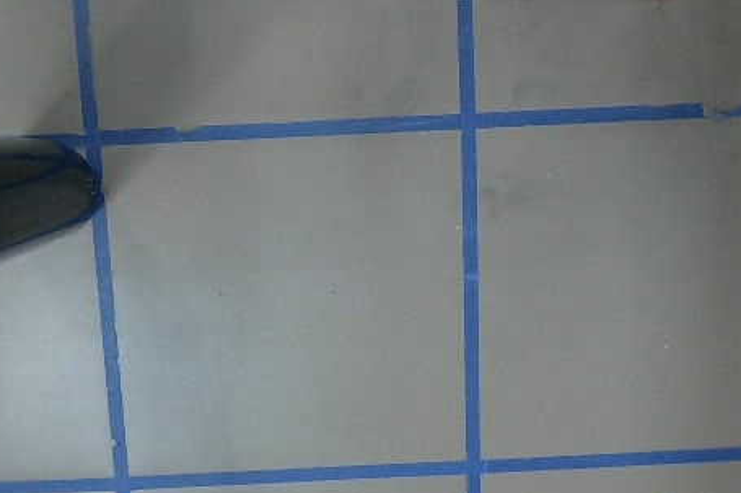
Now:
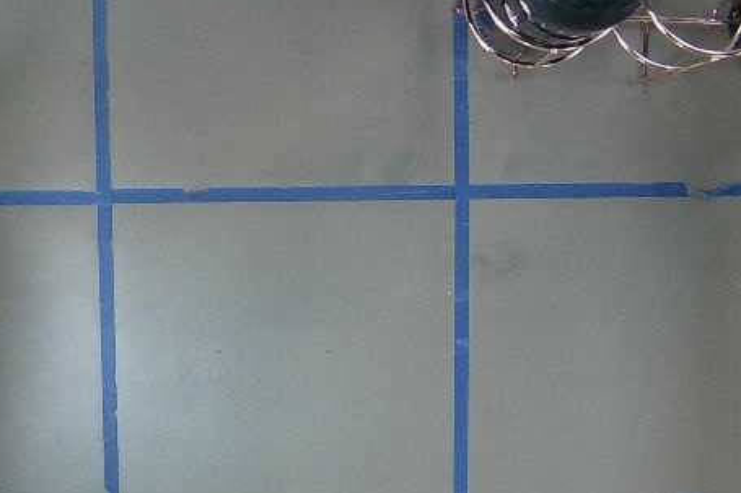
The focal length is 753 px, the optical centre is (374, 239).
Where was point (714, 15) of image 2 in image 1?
out of view
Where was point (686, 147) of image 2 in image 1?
[702, 65]
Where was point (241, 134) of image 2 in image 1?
[233, 66]
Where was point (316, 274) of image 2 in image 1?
[318, 212]
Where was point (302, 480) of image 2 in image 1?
[312, 422]
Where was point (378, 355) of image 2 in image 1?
[385, 293]
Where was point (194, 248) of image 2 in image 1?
[189, 189]
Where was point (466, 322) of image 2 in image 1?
[475, 257]
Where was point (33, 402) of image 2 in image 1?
[32, 354]
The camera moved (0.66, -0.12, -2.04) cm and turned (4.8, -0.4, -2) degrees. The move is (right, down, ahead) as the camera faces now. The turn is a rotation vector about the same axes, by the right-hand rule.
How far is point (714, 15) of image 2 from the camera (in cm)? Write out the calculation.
Match in image 1: out of view, so can't triangulate
Depth by eye ≈ 50.0 cm
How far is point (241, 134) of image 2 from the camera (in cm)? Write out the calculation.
Match in image 1: (233, 66)
Lens distortion: small
Corrected for the turn = (233, 66) rotated by (-4.8, 0.4, 2) degrees = (246, 127)
Disparity in y = 127 - 134 = -7 px, too small to triangulate
Depth by eye ≈ 51.0 cm
